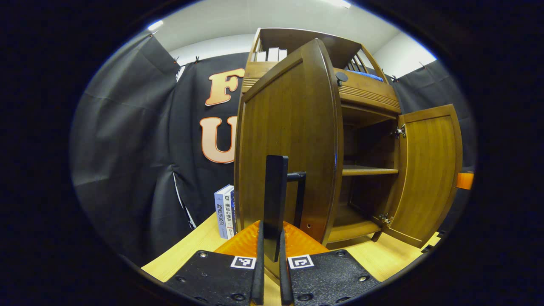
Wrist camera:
**Question:** How far does the spot at pixel 201,191 lie from the point of view of this shot in inches? Number only.
**Answer:** 30.9

**Question:** Does the gap between the lens and the spot at pixel 338,214 exceed 9.6in? True or false?
**Answer:** true

**Question:** Depth reading at the spot at pixel 263,72 in inches? Number only.
**Answer:** 13.0

